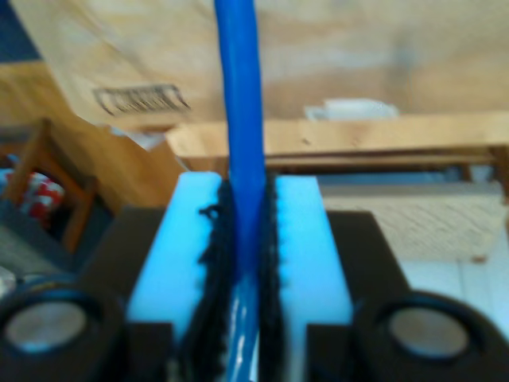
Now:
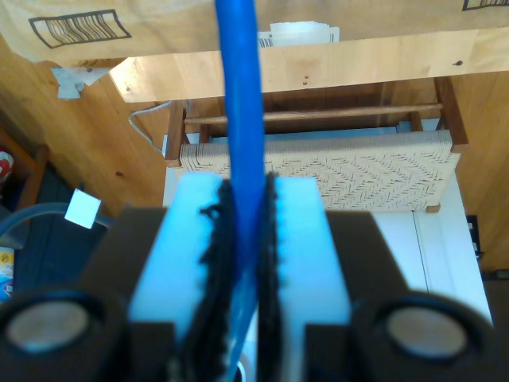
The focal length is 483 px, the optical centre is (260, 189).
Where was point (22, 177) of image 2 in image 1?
[70, 206]
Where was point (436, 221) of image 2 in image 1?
[483, 272]
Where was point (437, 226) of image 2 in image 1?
[484, 279]
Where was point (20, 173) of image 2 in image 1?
[68, 202]
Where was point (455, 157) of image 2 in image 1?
[504, 210]
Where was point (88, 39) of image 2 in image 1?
[148, 108]
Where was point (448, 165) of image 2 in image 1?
[497, 216]
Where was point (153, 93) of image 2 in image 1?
[204, 149]
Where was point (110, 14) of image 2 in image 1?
[170, 88]
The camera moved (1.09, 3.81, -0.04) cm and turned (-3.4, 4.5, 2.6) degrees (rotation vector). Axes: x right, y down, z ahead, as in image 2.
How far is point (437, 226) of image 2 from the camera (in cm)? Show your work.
In image 1: (484, 279)
Lens distortion: small
With the camera's turn undone = (484, 279) rotated by (3.4, -4.5, -2.6) degrees = (441, 238)
Shift in y = 238 - 226 = 12 px
Pixels from centre = 238 - 189 = 49 px
Depth = (focal length * move down - pixels from centre * move ahead) / shift = (483 * 3.81 - 49 * (-0.04)) / 12 = (1840.23 - (-1.96)) / 12 = 1842.19 / 12 = 153.5 cm
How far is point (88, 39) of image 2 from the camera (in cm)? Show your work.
In image 1: (148, 108)
Lens distortion: small
With the camera's turn undone = (148, 108) rotated by (3.4, -4.5, -2.6) degrees = (101, 82)
Shift in y = 82 - 39 = 43 px
Pixels from centre = 82 - 189 = -107 px
Depth = (focal length * move down - pixels from centre * move ahead) / shift = (483 * 3.81 - (-107) * (-0.04)) / 43 = (1840.23 - 4.28) / 43 = 1835.95 / 43 = 42.7 cm
